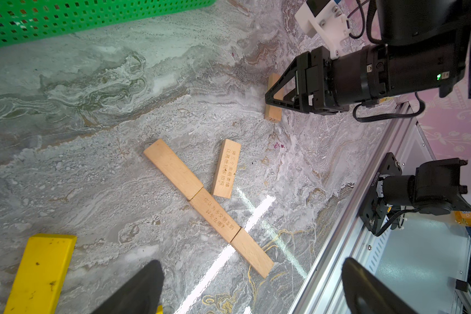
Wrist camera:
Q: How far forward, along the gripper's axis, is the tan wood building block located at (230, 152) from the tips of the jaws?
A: 17.5 cm
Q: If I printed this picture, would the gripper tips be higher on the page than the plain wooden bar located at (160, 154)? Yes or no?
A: no
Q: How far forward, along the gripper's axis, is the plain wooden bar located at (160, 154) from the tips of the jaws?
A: 13.5 cm
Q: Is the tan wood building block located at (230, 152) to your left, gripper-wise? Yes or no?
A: yes
